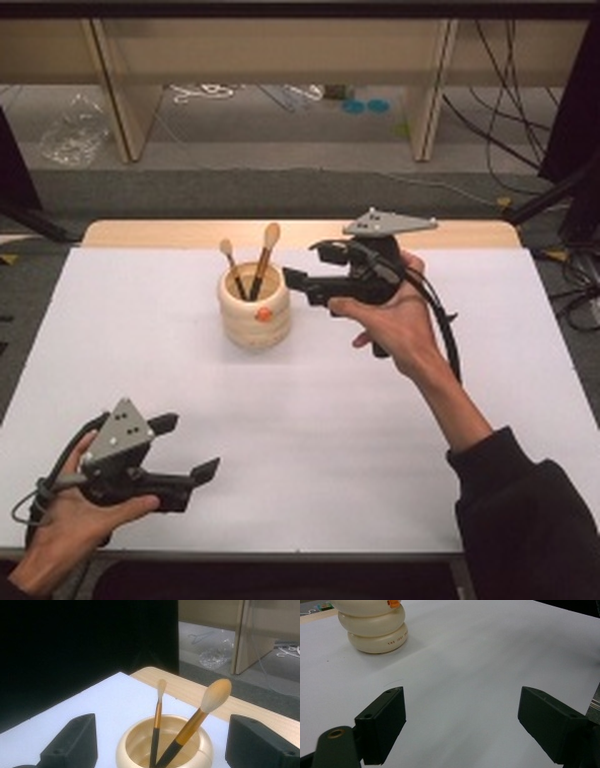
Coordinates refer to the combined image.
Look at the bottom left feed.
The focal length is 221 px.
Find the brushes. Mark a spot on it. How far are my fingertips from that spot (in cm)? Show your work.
Where the fingertips would meet: pixel (158, 726), depth ≈ 11.2 cm
Brushes: pixel (190, 729), depth ≈ 23.1 cm
Forward = object depth - fingertip depth = 23.1 - 11.2 = 11.9 cm
Right of the fingertips ≈ 4.3 cm
Down from the fingertips ≈ 1.0 cm
Distance = sqrt(forward^2 + right^2 + down^2) = sqrt(11.9^2 + 4.3^2 + 1.0^2) = 12.7 cm
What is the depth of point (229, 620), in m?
1.586
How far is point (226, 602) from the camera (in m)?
1.527
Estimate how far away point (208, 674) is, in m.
1.820
